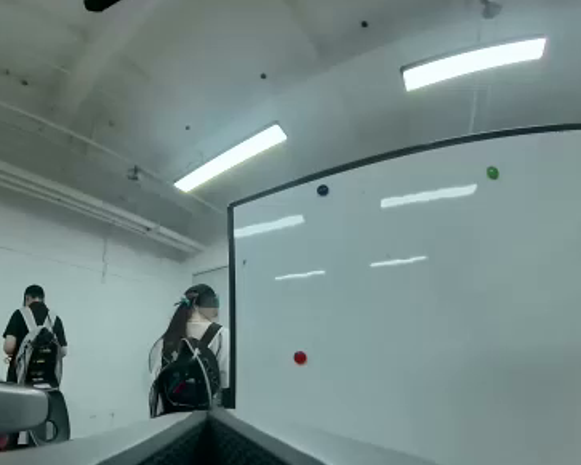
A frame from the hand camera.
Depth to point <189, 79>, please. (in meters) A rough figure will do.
Looks like 2.06 meters.
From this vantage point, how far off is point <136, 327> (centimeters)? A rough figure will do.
The depth is 250 centimeters.
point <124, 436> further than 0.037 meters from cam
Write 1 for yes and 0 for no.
1
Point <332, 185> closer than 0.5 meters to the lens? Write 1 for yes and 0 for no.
0
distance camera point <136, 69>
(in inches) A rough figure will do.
Roughly 70 inches from the viewpoint.
